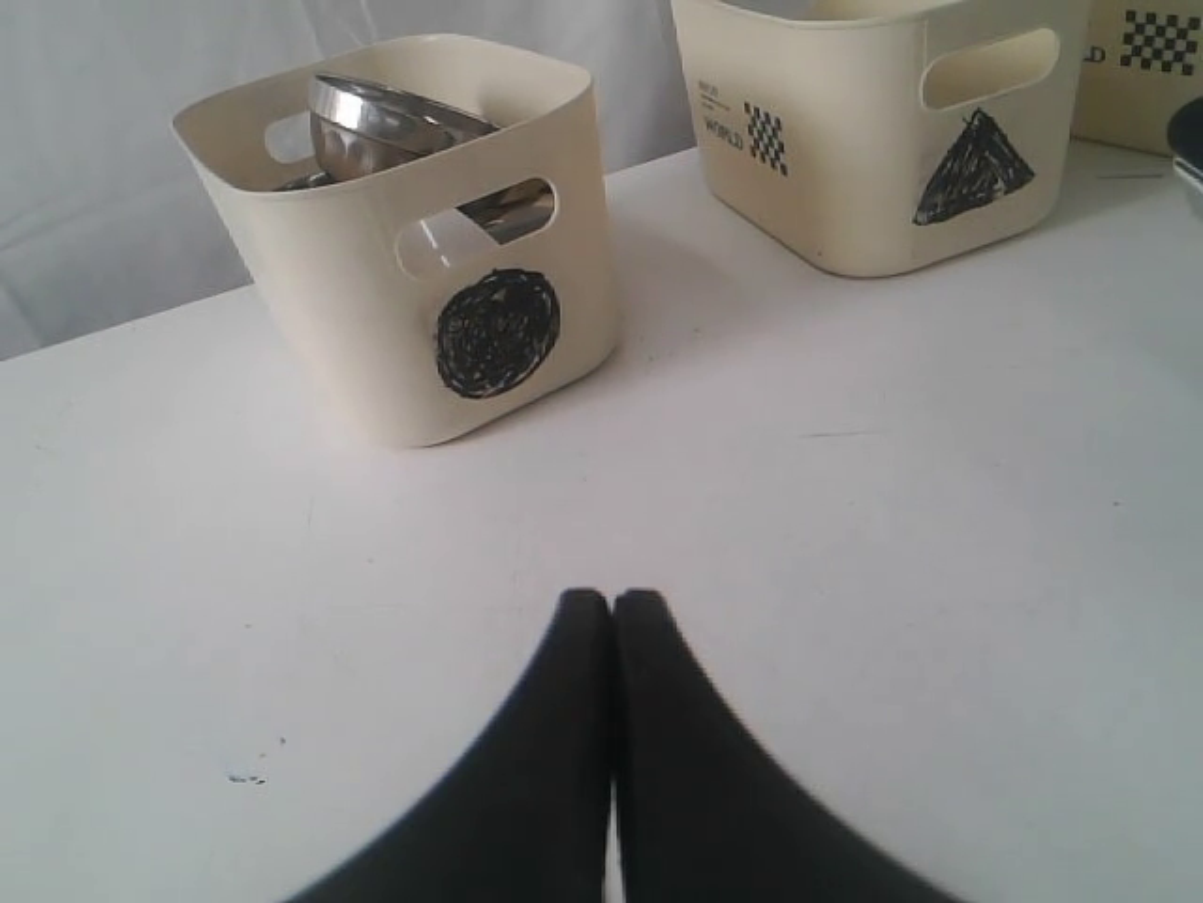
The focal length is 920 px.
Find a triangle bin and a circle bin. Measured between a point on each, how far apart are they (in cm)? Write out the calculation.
Triangle bin: at (884, 113), depth ≈ 45.7 cm
Circle bin: at (418, 234), depth ≈ 42.6 cm
Offset in the image plane ≈ 23.2 cm
Depth offset = 45.7 − 42.6 = 3.1 cm
Total distance = √(offset in the image plane² + depth offset²) = √(23.2² + 3.1²) = 23.4 cm
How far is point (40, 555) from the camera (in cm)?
44.5
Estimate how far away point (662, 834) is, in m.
0.067
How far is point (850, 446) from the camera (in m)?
0.406
